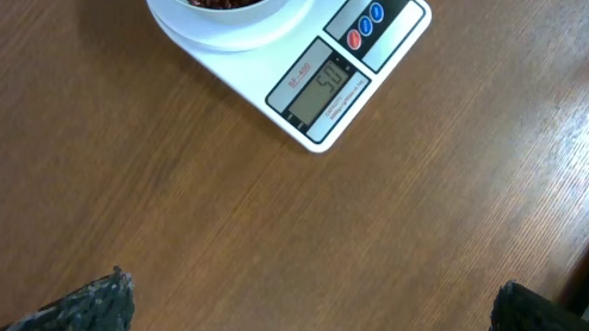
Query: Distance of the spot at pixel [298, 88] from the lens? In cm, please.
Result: The depth is 30.2 cm.
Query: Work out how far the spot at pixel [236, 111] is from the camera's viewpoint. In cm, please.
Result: 32.5 cm.
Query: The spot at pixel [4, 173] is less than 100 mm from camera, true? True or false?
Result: false
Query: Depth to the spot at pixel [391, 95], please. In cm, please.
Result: Its depth is about 31.7 cm.
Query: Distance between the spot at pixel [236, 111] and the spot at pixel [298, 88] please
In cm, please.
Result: My estimate is 5.8 cm.
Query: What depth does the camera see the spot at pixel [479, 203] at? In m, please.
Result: About 0.304 m.
